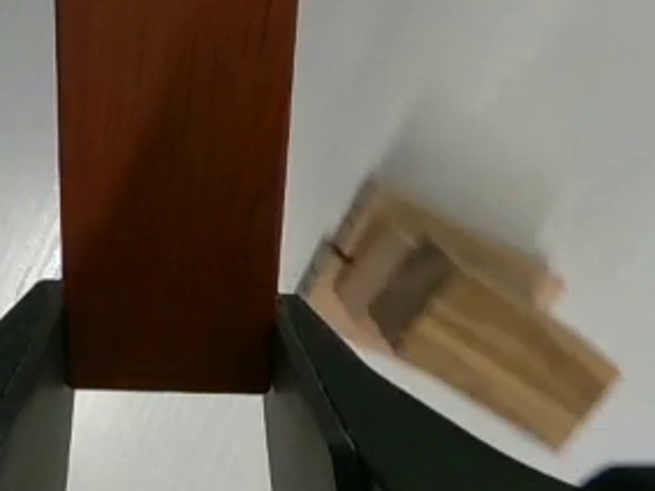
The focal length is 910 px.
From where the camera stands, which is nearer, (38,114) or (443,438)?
(443,438)

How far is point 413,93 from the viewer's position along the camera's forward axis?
305 mm

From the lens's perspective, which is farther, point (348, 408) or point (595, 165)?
point (595, 165)

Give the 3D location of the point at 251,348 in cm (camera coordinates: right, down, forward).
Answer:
(-1.1, 1.4, 12.6)

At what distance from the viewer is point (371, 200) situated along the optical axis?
0.300 m

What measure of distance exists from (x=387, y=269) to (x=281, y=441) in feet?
0.527

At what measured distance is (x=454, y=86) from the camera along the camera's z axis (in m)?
0.308

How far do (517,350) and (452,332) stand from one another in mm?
20

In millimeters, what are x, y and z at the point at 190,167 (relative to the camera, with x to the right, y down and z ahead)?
(-17, -10, 113)

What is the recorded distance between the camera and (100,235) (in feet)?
0.377

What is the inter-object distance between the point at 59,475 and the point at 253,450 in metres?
0.216

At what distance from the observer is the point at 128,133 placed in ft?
0.357

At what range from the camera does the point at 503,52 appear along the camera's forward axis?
12.12 inches

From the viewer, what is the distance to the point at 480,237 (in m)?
0.316

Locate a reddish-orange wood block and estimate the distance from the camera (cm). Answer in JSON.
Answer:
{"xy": [177, 160], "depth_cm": 11.2}

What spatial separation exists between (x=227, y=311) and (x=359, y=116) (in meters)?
0.190

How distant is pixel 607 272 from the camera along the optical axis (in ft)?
1.116

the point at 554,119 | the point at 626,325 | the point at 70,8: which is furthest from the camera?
the point at 626,325
